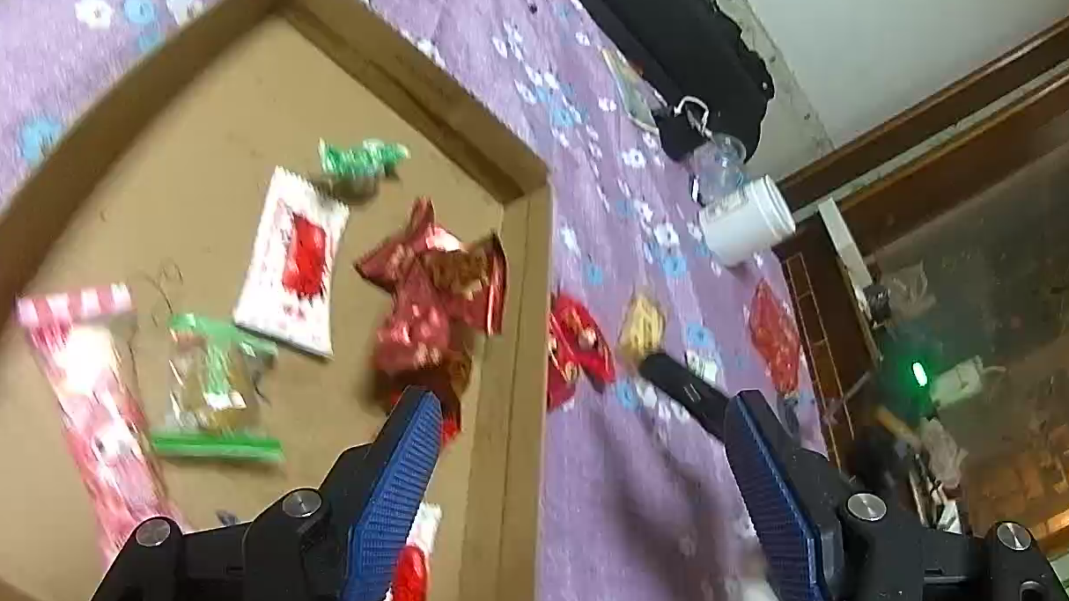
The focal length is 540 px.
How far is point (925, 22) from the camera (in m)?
1.61
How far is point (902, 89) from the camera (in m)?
1.82
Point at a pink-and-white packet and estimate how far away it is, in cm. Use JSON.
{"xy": [282, 303], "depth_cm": 17.3}
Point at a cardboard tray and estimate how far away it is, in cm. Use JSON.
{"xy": [159, 179], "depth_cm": 15.5}
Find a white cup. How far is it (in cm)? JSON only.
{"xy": [752, 220], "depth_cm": 64.7}
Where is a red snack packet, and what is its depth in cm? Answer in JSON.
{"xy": [771, 326], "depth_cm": 69.7}
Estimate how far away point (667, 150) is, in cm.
71.8
